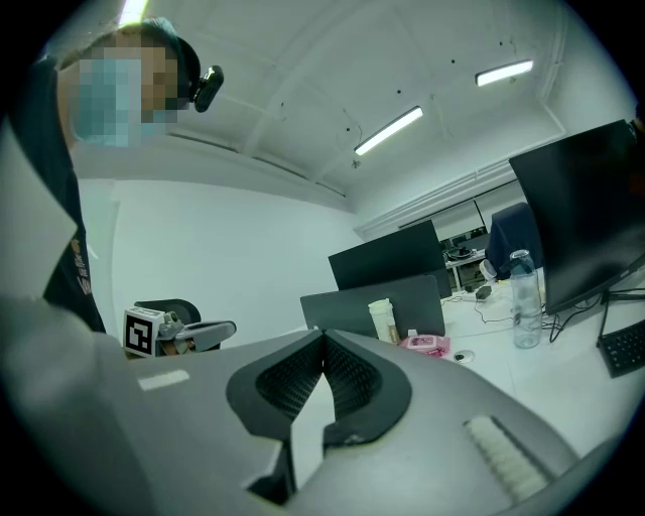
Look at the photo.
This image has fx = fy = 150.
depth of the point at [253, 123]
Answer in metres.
Roughly 1.81 metres.
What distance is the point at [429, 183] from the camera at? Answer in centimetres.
Roughly 248 centimetres.
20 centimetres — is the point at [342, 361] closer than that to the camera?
Yes.
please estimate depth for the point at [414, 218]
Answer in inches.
117 inches or so.
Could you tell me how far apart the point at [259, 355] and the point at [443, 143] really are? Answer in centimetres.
About 379 centimetres apart.
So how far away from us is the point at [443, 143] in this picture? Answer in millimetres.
Close to 2082 millimetres.
